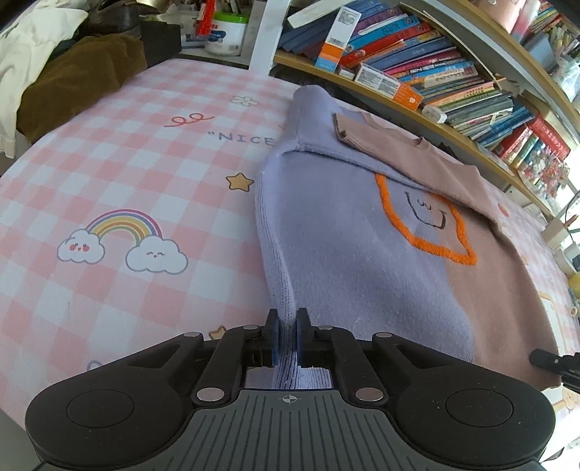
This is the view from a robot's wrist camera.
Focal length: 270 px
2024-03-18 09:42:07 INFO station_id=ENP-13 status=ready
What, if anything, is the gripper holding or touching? The gripper appears to be holding the edge of the cloth garment between its fingers.
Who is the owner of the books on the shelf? The photo does not show who owns the books.
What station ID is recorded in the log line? The recorded station ID is ENP-13.
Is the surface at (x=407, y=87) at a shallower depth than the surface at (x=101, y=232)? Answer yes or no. no
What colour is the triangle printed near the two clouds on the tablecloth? It is a multicoloured rainbow, not a triangle.
